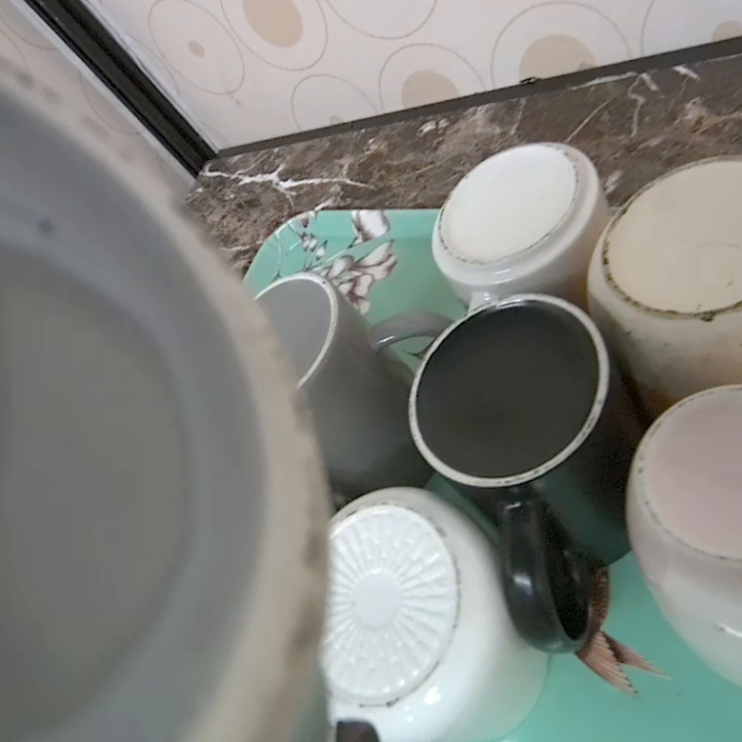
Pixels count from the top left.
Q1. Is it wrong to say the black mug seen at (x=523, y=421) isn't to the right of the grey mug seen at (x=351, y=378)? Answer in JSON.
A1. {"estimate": "yes"}

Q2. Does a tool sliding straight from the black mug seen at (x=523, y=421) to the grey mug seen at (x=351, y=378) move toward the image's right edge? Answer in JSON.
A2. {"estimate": "no"}

